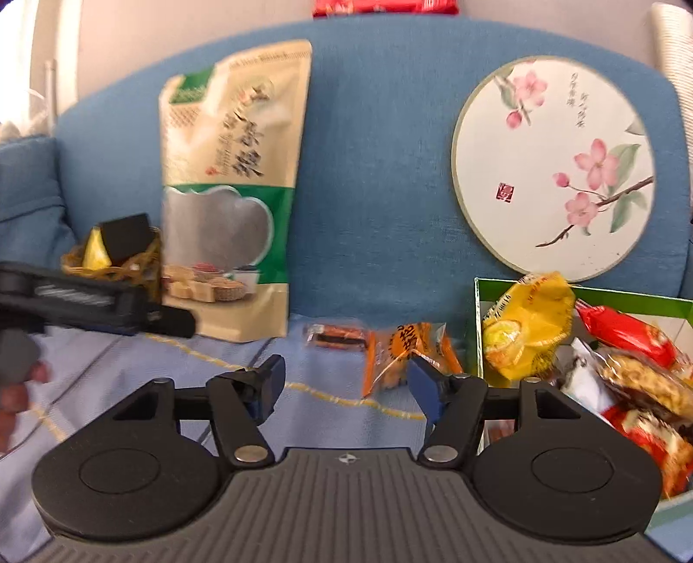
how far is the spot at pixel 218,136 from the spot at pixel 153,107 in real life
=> 191 mm
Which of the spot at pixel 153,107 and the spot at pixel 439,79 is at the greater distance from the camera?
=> the spot at pixel 153,107
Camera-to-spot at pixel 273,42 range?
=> 279 mm
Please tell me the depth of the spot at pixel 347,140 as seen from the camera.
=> 280 mm
